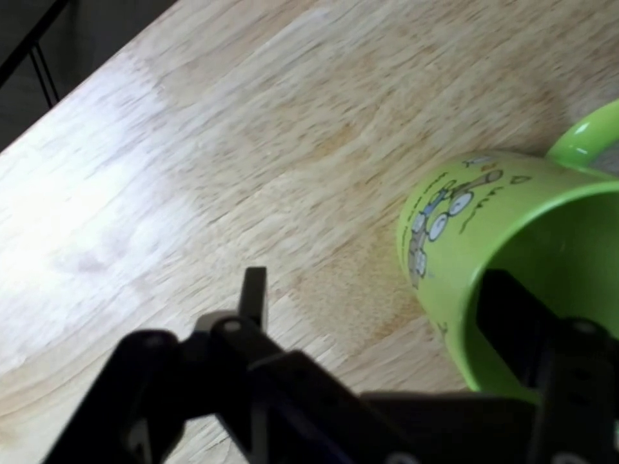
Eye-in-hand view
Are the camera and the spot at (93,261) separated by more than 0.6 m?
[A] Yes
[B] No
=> [B]
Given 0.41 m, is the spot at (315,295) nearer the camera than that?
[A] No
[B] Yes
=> [B]
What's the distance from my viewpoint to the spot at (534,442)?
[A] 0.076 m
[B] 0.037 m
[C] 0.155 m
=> [A]
